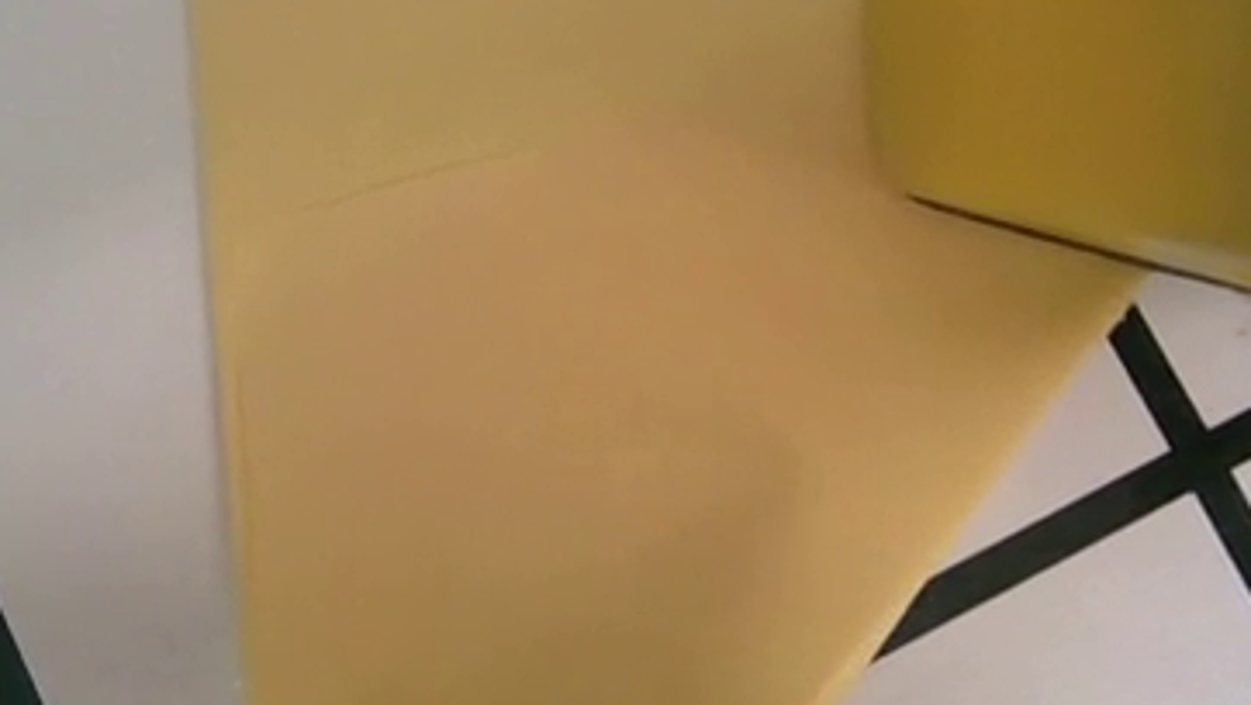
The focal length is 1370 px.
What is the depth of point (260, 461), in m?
0.116
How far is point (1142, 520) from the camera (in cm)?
11.9
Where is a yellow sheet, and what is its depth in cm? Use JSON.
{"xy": [620, 406], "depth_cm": 11.6}
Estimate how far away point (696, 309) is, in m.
0.117
